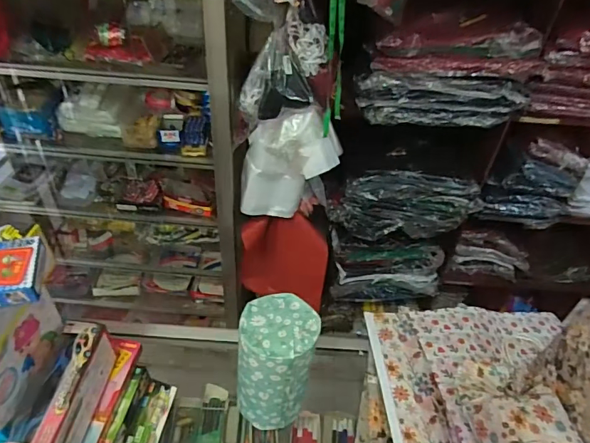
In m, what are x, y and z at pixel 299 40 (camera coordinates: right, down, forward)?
(0.008, -0.373, 0.944)

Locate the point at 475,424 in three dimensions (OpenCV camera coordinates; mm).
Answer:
(265, 298, 652)

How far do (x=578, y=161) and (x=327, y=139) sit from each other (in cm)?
65.2

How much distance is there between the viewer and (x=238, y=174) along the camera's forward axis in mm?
1243

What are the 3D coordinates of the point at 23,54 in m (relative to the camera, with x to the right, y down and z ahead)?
(-0.606, -0.372, 0.995)

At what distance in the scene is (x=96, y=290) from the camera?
1.651 m

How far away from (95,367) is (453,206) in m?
1.013

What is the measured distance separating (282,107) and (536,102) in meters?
0.598

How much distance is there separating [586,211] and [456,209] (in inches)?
14.22

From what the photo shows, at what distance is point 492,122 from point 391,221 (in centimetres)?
36.5

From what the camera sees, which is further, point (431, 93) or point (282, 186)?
point (282, 186)

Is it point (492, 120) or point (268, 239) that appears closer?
point (492, 120)

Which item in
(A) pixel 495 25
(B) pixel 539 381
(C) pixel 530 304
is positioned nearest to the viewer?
(B) pixel 539 381

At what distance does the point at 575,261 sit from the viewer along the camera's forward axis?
1.453 meters

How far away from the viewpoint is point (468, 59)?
969mm

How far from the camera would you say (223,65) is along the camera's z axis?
0.968m

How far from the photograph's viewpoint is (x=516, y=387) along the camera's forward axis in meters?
0.684

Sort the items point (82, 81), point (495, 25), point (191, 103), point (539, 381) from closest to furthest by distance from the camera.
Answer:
point (539, 381) → point (495, 25) → point (82, 81) → point (191, 103)

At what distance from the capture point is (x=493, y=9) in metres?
1.025

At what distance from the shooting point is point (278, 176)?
1198 millimetres

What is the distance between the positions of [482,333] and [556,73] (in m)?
0.638

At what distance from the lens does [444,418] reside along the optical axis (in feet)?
2.279
